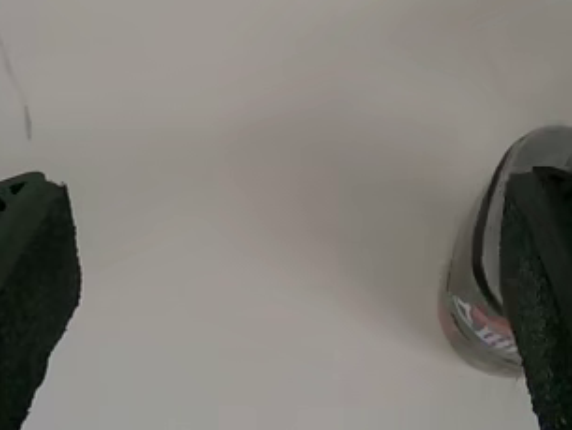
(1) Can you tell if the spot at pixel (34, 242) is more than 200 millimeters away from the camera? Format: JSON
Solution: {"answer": false}
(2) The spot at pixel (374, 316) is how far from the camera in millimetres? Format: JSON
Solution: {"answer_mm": 333}
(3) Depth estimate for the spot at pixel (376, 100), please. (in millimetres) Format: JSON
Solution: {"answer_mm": 362}
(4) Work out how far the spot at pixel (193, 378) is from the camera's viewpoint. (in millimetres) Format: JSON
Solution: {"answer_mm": 330}
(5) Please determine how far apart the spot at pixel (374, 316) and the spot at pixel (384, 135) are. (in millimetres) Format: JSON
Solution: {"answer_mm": 88}
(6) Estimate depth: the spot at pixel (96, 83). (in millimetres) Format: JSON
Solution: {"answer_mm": 372}
